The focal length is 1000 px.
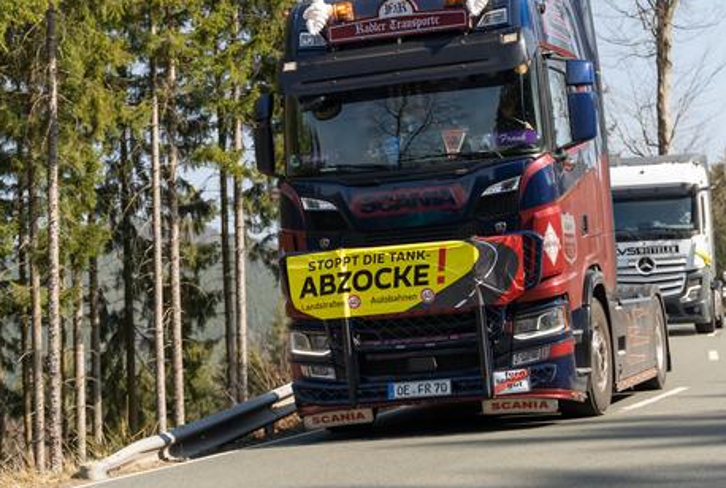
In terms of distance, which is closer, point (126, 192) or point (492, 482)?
point (492, 482)

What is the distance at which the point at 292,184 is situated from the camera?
406 inches

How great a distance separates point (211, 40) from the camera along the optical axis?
27599 millimetres

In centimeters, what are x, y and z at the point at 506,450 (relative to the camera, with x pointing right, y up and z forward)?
(130, -188, 904)

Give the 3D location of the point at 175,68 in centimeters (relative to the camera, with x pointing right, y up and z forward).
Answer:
(-535, 499, 2856)

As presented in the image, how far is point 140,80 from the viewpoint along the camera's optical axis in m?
31.3

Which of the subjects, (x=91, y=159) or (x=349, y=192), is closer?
(x=349, y=192)

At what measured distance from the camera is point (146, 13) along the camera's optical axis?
27486 millimetres

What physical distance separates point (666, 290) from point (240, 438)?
14.0 m

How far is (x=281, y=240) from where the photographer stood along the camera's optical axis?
1035 centimetres

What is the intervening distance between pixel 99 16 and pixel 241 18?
4643mm

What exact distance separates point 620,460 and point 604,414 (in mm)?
3286

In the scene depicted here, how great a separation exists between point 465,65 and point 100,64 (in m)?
18.5

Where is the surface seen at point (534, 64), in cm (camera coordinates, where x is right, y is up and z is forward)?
(172, 180, 1008)

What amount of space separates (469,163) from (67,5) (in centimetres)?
1854

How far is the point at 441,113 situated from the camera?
32.9 feet

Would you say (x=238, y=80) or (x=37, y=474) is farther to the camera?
(x=238, y=80)

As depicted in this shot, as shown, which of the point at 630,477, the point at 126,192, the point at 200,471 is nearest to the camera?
the point at 630,477

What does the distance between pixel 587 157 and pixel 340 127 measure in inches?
112

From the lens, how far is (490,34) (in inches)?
396

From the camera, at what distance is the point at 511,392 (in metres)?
9.75

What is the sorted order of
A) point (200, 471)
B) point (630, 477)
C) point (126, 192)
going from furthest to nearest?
point (126, 192) > point (200, 471) > point (630, 477)

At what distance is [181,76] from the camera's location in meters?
28.6
